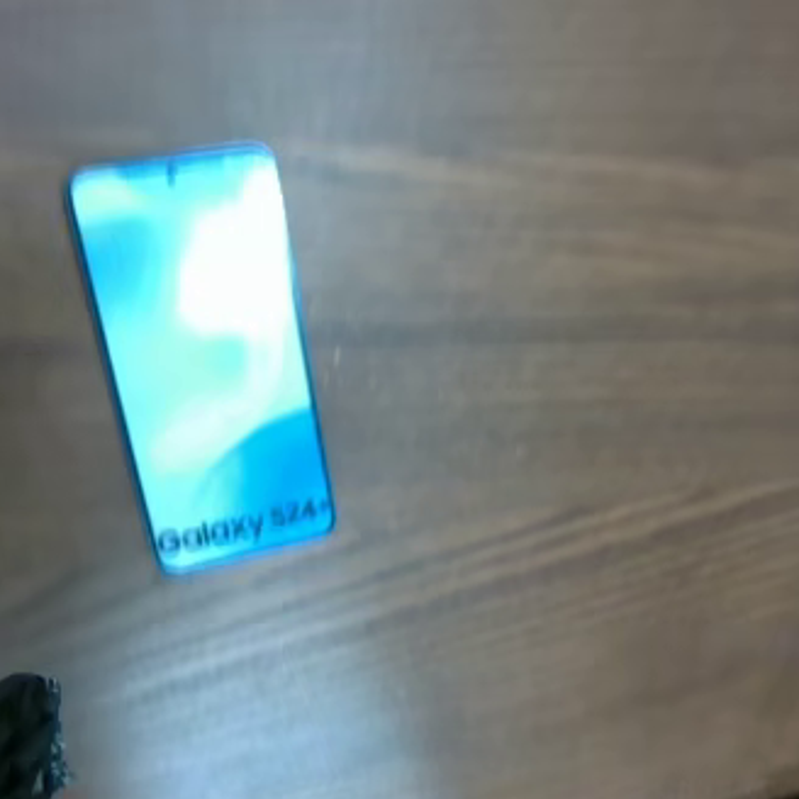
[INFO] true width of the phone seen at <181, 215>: 3.0in.
